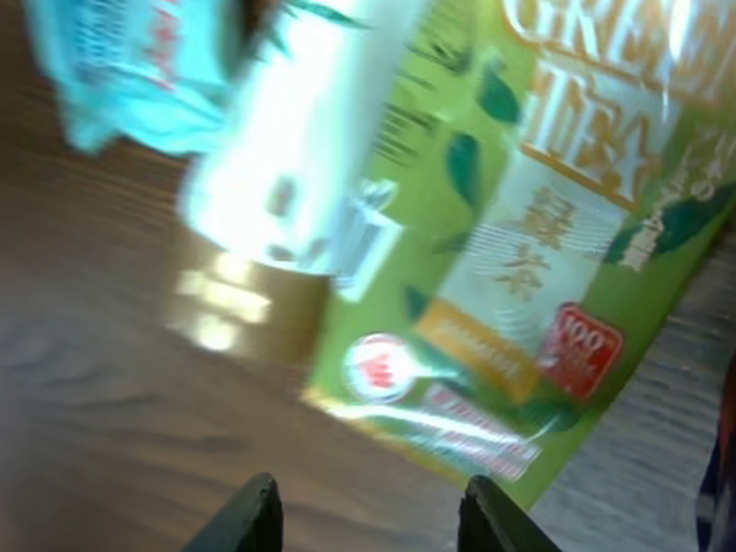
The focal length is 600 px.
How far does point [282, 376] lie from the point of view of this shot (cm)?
20.7

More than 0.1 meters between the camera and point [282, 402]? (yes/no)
yes

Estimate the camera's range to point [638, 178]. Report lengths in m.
0.099

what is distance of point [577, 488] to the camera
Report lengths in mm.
158

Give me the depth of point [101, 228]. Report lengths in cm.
24.7

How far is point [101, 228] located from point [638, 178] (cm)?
21.4

